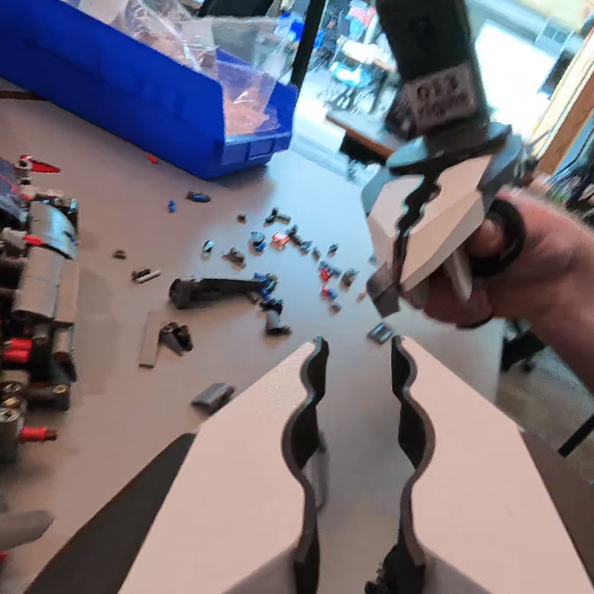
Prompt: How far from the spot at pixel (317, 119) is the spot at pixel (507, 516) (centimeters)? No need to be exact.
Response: 512 cm

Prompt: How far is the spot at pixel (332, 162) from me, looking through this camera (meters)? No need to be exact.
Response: 3.87 m

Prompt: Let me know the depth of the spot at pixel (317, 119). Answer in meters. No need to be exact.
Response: 4.89 m

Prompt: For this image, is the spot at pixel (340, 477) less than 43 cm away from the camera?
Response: Yes

